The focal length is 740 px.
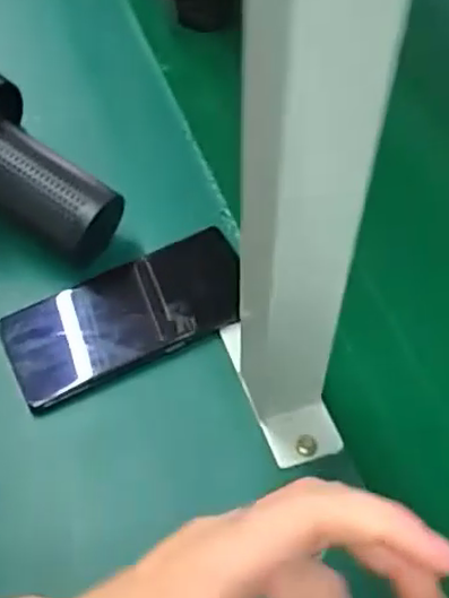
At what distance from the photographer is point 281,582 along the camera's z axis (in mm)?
259

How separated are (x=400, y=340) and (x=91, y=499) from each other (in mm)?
505

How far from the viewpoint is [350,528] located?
0.216 meters

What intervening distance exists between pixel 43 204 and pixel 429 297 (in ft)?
1.723

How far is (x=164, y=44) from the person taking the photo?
27.01 inches

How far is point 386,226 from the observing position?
826mm

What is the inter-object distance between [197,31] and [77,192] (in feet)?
0.870

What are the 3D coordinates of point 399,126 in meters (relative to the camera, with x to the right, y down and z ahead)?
(0.173, -0.173, 0.755)

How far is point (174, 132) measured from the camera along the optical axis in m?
0.580

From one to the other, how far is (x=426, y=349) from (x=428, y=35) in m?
0.344

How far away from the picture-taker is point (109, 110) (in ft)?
2.014

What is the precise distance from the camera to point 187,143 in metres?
0.574

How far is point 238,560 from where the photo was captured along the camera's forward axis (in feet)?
0.714

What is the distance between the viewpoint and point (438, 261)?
836mm

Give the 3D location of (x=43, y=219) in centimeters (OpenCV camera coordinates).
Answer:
(-11.6, -5.1, 46.8)

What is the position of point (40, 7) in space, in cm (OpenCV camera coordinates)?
(-16.6, -26.2, 65.8)
